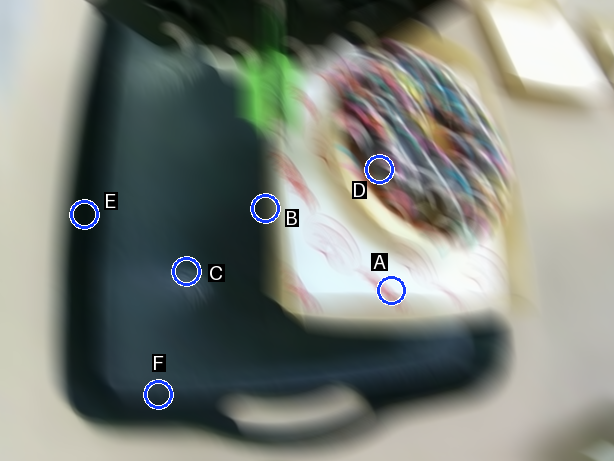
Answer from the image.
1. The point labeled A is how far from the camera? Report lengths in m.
The depth is 0.163m.
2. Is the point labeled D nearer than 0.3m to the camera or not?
yes
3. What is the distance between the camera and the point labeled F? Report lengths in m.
I'd estimate 0.241m.
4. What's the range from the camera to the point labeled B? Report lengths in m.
Around 0.287m.
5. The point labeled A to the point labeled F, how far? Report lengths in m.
I get 0.168m.
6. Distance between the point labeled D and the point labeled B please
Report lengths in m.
Just about 0.141m.
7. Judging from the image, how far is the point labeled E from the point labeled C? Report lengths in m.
Estimated: 0.080m.
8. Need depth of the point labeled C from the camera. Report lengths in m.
I'd estimate 0.266m.
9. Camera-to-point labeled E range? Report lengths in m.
That's 0.255m.
